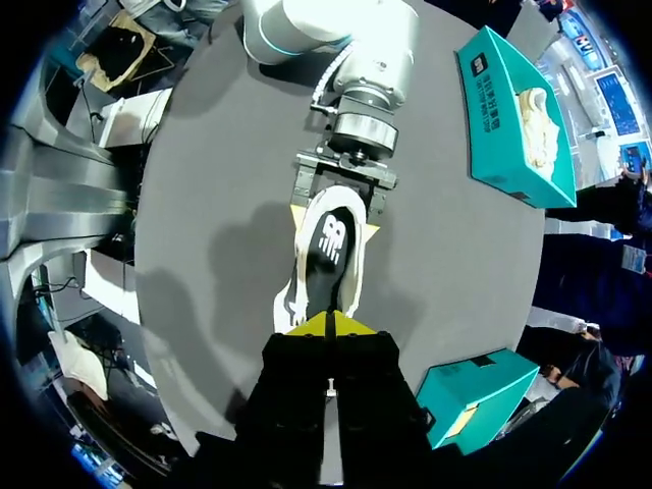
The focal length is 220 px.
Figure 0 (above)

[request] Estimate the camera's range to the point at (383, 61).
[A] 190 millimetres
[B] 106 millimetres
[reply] A
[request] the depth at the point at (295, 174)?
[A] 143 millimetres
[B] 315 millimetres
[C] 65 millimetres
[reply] B
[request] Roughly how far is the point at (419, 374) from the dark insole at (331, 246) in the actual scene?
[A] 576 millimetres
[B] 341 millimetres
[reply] B
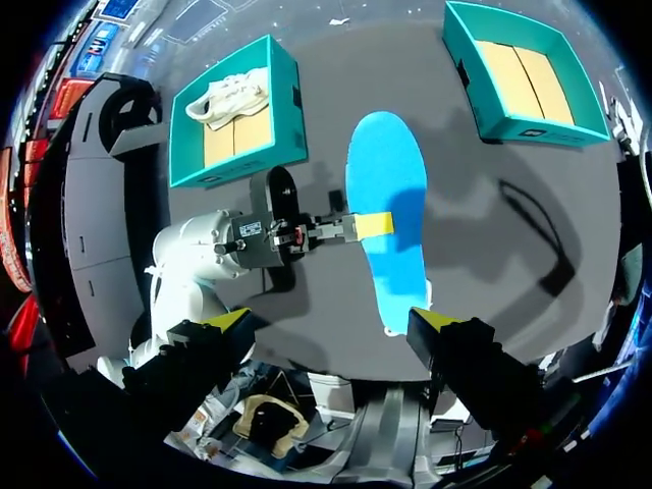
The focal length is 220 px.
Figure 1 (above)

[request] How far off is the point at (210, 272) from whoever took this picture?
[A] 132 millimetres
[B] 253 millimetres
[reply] B
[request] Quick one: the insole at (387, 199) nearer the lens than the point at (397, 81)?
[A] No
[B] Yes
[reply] B
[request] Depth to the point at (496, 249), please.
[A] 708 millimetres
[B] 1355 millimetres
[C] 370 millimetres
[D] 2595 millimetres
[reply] C
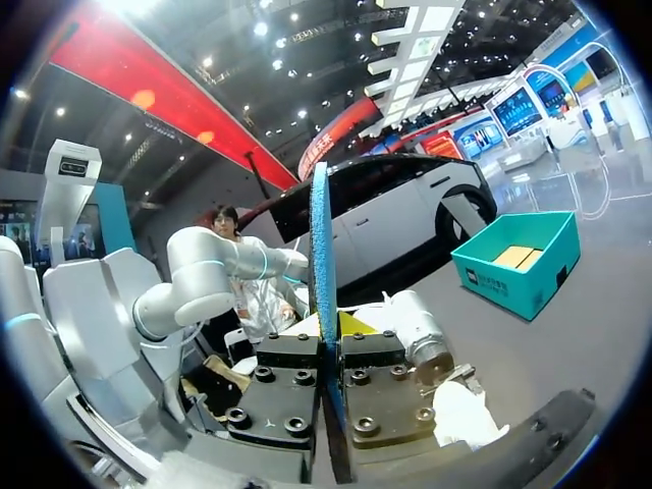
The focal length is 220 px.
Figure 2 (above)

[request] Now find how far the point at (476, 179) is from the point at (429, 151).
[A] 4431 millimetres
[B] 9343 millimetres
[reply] A
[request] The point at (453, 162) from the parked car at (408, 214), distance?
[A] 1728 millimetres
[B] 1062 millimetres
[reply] B
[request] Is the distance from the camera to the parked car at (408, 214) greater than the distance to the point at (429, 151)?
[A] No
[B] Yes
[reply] A
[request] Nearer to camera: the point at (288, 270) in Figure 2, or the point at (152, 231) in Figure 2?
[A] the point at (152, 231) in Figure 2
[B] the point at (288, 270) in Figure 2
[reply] B
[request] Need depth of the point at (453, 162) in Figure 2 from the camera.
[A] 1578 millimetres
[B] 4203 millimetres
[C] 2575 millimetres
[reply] C
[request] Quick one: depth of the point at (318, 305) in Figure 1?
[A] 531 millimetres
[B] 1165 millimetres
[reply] A
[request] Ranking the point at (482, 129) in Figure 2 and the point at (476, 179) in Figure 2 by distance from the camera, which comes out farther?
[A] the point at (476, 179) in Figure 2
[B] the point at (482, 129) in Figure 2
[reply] B
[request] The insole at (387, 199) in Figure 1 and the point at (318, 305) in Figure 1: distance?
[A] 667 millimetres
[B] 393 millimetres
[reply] B
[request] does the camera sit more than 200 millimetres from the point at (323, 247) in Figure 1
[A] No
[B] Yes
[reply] B
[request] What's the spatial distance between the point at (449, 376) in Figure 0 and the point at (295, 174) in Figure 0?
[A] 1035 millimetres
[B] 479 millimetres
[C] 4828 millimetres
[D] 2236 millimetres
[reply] B
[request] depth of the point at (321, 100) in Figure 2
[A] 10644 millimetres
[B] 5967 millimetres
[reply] B
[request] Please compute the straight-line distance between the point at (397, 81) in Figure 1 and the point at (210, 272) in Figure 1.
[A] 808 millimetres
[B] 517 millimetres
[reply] B
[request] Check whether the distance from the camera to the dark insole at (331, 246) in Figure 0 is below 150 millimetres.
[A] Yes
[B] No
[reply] B
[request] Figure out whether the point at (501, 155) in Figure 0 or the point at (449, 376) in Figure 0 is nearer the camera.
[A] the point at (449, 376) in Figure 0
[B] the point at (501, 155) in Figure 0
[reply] B
